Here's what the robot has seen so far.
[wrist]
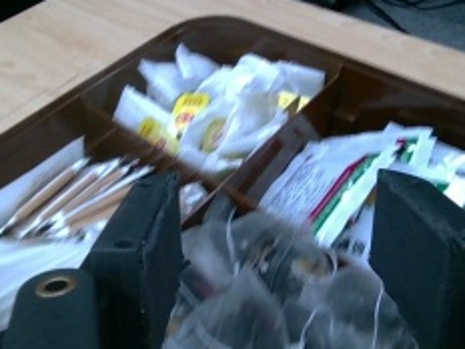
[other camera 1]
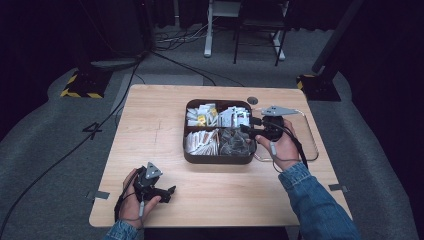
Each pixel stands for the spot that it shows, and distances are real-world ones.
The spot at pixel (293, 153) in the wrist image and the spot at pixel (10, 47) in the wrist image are 33.5 cm apart.
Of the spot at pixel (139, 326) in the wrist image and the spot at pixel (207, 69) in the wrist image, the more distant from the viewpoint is the spot at pixel (207, 69) in the wrist image.
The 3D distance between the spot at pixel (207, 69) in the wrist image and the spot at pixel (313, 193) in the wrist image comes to 14.4 cm.
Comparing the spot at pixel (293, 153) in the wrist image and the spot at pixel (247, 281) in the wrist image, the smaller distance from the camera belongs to the spot at pixel (247, 281) in the wrist image.
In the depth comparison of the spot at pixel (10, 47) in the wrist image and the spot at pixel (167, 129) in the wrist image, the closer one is the spot at pixel (167, 129) in the wrist image.
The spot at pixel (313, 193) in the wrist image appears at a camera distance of 23.0 cm.
